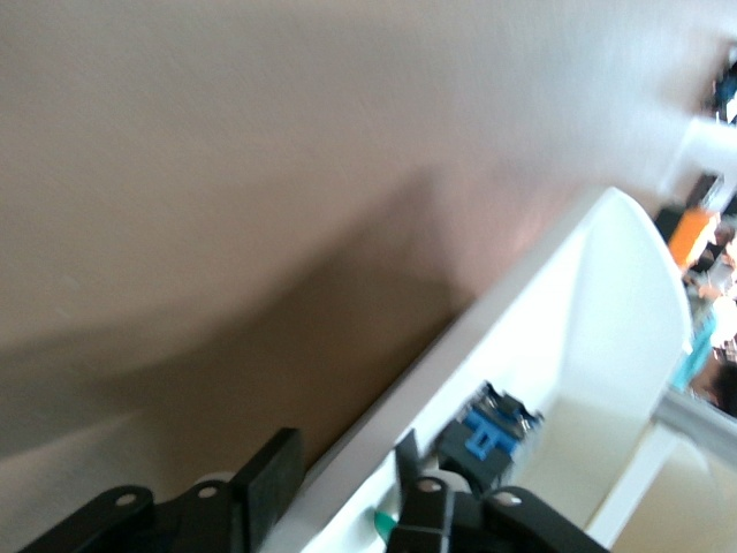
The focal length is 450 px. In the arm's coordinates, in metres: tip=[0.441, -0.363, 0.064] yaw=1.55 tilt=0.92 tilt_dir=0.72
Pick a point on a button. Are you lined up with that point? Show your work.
Button: pixel (491, 431)
Going straight down, the gripper lands at: (248, 346)
Error right in the image: about 0.057 m
Error up in the image: about -0.019 m
Image right, in the arm's axes = (cos(yaw), sin(yaw)) = (cos(1.55), sin(1.55)) = (0.021, 1.000)
Image up, in the arm's axes = (-sin(yaw), cos(yaw)) = (-1.000, 0.021)
Move = error right * image right + error up * image up = 0.057 * (0.021, 1.000) + (-0.019) * (-1.000, 0.021) = (0.020, 0.057) m
Goal = tip + move = (0.441, -0.363) + (0.020, 0.057) = (0.461, -0.306) m
Length of the move = sqrt(0.020^2 + 0.057^2) = 0.060 m
Lined up (within 0.02 m)? 0.060 >= 0.02, so no
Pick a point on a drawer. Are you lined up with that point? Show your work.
Drawer: pixel (599, 300)
Going straight down, the gripper lands at: (248, 346)
Error right in the image: about 0.169 m
Error up in the image: about -0.019 m, ignoring height (the point only appears above the landing spot because of the viewpoint)
Image right, in the arm's axes = (cos(yaw), sin(yaw)) = (cos(1.55), sin(1.55)) = (0.021, 1.000)
Image up, in the arm's axes = (-sin(yaw), cos(yaw)) = (-1.000, 0.021)
Move = error right * image right + error up * image up = 0.169 * (0.021, 1.000) + (-0.019) * (-1.000, 0.021) = (0.023, 0.169) m
Goal = tip + move = (0.441, -0.363) + (0.023, 0.169) = (0.464, -0.194) m
Length of the move = sqrt(0.023^2 + 0.169^2) = 0.171 m
Lined up (within 0.02 m)? 0.171 >= 0.02, so no
